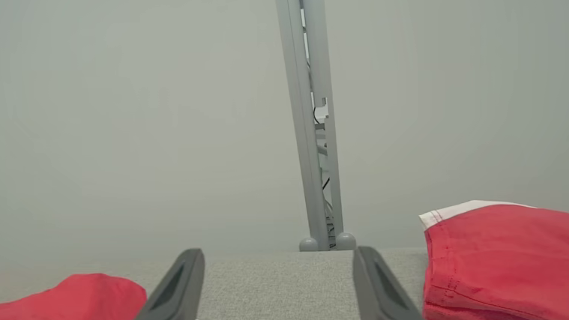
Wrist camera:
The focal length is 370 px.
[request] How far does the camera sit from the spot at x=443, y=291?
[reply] Estimated at 26.2cm.
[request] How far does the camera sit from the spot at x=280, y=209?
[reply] Estimated at 71.6cm.
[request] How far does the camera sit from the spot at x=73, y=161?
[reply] Estimated at 74.9cm.
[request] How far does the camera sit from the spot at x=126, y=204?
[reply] Estimated at 76.4cm.
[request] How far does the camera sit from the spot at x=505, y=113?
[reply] Estimated at 60.5cm.
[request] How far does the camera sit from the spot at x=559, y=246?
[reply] Estimated at 29.0cm.
